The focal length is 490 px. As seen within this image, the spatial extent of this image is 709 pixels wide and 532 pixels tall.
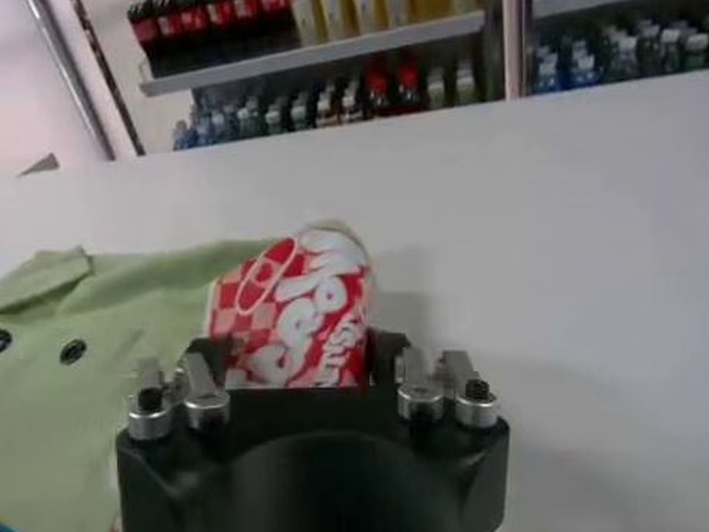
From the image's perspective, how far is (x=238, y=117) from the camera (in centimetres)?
133.4

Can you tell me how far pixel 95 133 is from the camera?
2.002 meters

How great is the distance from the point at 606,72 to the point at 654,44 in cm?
9.9

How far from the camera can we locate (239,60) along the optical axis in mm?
1196

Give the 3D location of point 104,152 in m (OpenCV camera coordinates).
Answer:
(-1.086, -0.492, 2.046)

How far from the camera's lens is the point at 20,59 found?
1.812 metres

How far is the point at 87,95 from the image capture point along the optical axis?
6.426ft

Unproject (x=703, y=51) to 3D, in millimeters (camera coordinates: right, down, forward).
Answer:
(728, -448, 1085)

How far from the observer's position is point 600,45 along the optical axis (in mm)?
1207

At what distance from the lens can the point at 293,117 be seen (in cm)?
130.4

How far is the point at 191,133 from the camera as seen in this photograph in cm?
139.4

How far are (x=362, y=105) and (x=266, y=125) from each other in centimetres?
27.5

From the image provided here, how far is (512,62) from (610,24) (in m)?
0.360

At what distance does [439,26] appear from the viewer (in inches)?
43.68

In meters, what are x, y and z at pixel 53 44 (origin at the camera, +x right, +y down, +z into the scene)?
(-1.184, -0.871, 1.828)
